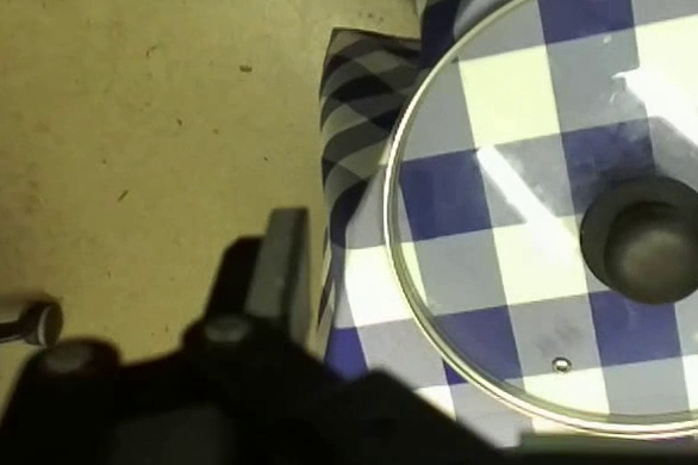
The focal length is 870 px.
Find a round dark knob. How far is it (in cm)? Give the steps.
Position in the image: (647, 223)
Edges: (648, 177), (648, 303)
Apparent size = 303 - 177 = 126 px
True size ~ 5.6 cm
Depth = focal length * true size / apparent size = 870 * 5.6 / 126 = 38.7 cm
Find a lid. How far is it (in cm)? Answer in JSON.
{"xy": [662, 107], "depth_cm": 41.1}
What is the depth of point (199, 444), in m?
0.113
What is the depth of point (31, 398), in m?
0.101
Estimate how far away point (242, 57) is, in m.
1.345
